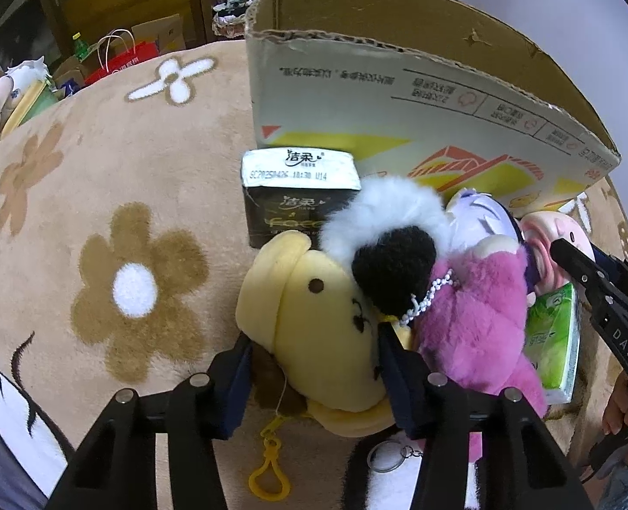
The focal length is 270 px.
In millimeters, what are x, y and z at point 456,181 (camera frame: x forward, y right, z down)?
(129, 79, -41)

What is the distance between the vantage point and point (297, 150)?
0.328 ft

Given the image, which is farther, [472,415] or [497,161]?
[497,161]

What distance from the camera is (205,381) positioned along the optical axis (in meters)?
0.073

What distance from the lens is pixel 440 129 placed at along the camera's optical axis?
0.091 meters

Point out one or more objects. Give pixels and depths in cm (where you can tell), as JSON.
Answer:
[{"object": "green tissue pack", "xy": [552, 350]}, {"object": "magenta plush bear", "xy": [472, 323], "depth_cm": 8.3}, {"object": "black tissue pack", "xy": [300, 194], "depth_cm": 10.0}, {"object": "key ring", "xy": [385, 455]}, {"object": "white-and-black fluffy charm", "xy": [386, 224], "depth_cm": 9.7}, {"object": "yellow plush bear", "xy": [318, 323], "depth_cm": 9.9}]

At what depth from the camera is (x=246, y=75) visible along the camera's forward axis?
0.199 meters

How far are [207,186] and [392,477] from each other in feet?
0.720

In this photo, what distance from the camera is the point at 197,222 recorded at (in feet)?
0.501

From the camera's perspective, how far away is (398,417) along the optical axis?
72 mm

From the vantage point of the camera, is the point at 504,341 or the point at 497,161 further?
the point at 497,161

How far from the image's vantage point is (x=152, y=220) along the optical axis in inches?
5.94

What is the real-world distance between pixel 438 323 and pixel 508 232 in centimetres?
6.7

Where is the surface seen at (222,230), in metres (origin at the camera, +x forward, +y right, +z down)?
(0.153, -0.054, -0.015)

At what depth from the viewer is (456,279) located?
0.099 m

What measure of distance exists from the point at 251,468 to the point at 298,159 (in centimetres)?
15.9

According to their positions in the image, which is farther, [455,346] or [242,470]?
[242,470]

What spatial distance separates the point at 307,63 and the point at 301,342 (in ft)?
0.318
